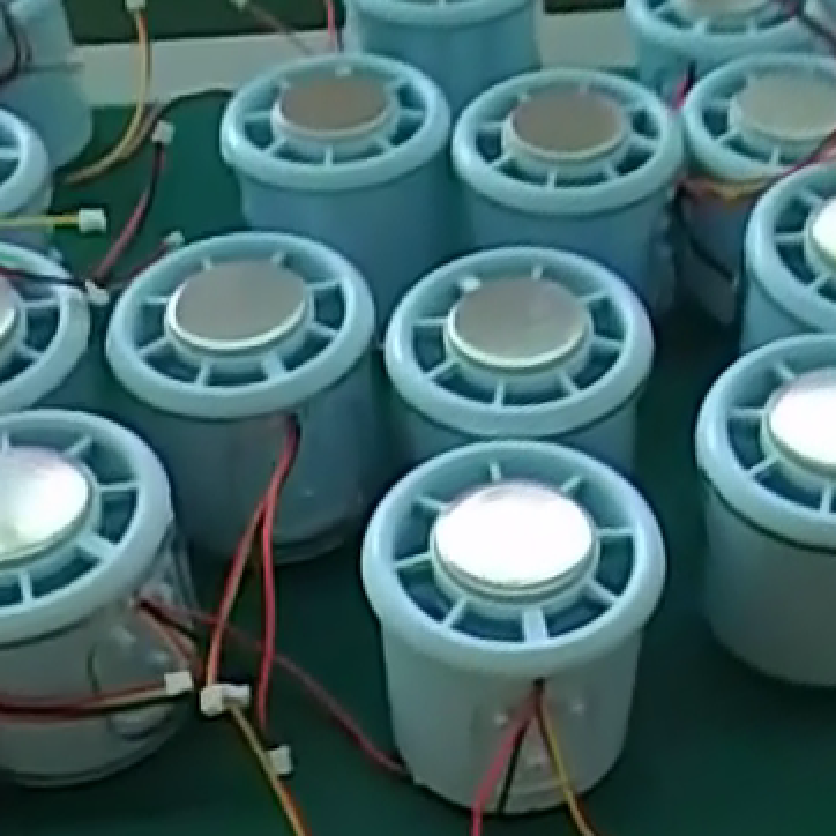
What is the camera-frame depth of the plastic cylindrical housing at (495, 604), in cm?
30.6
